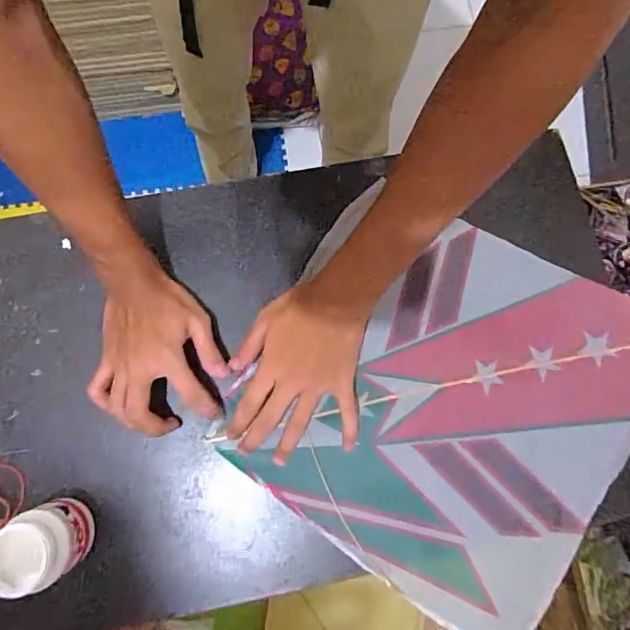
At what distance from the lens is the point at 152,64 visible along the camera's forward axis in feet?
3.453

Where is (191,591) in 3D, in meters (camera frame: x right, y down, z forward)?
(-0.108, 0.237, 0.468)

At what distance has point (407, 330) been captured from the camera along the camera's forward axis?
513 millimetres

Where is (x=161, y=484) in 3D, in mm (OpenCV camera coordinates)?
(-143, 154, 486)

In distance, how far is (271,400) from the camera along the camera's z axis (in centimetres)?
46.1

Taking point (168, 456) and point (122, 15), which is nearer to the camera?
point (168, 456)

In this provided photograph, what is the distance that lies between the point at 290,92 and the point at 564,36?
96.3cm

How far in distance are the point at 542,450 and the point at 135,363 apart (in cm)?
38.2

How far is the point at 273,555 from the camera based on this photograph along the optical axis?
1.570 ft

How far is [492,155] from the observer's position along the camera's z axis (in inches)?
12.58

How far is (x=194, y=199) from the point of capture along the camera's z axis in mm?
527

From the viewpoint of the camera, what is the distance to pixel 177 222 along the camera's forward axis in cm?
52.6

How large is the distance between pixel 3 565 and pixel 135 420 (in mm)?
132

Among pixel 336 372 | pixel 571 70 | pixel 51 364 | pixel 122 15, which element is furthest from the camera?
pixel 122 15

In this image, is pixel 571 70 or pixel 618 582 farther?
pixel 618 582

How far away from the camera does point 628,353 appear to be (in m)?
0.486

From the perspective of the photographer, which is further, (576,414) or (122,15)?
(122,15)

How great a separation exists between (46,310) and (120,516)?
0.209 metres

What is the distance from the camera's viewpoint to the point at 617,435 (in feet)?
1.558

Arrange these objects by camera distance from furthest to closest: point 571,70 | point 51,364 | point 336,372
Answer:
1. point 51,364
2. point 336,372
3. point 571,70

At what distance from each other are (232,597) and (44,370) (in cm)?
27.2

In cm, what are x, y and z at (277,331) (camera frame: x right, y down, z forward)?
(-3.4, 1.3, 45.3)

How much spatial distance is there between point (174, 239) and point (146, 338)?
121mm
